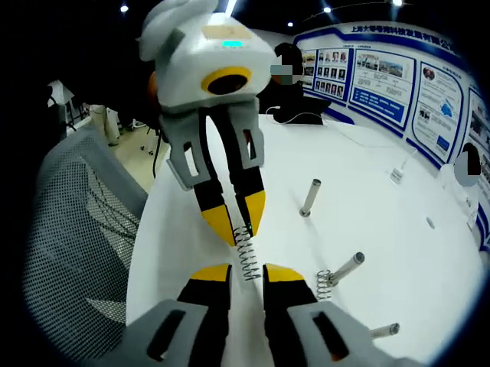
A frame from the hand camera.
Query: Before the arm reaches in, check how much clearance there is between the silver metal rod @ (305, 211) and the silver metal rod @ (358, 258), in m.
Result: 0.095
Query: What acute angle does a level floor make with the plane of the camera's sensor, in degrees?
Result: 52
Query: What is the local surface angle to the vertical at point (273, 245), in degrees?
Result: 90
